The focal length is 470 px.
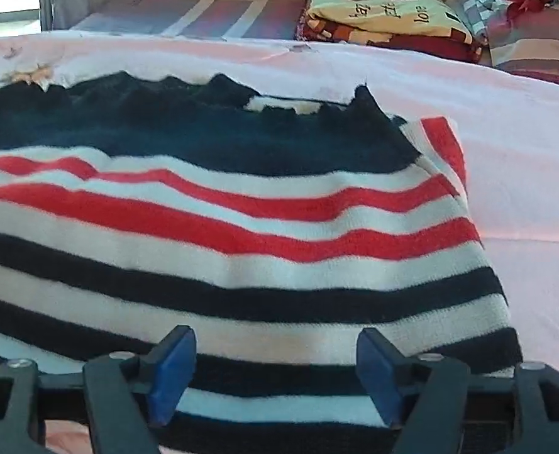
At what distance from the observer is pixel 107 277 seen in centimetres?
20.1

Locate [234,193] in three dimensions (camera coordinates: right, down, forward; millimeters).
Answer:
(-24, -18, 252)

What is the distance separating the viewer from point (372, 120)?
30.8cm

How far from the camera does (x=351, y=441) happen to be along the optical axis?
16.0 centimetres

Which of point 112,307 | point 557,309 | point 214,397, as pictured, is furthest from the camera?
point 557,309

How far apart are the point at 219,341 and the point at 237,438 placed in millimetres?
43

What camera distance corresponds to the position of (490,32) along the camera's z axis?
3.661 ft

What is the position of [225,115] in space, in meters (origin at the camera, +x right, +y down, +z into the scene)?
(-0.039, -0.080, 0.329)

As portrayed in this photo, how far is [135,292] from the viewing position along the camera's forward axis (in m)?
0.20

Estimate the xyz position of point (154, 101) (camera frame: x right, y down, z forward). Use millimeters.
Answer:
(-93, -93, 331)

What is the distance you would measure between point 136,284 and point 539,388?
0.554ft

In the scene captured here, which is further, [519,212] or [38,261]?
[519,212]

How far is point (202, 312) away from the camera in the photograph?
0.20 meters

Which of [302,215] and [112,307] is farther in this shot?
[302,215]

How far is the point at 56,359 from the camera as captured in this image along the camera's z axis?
178 mm

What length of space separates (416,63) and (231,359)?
0.38 meters

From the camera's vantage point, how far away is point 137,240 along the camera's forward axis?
0.698 ft

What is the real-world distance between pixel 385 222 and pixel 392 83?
0.725 ft

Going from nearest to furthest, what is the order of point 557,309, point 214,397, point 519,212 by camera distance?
point 214,397
point 557,309
point 519,212

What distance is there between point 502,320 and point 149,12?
1.65m

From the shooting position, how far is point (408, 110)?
36.9cm

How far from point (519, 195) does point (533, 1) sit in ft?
3.54

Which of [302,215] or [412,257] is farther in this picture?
[302,215]
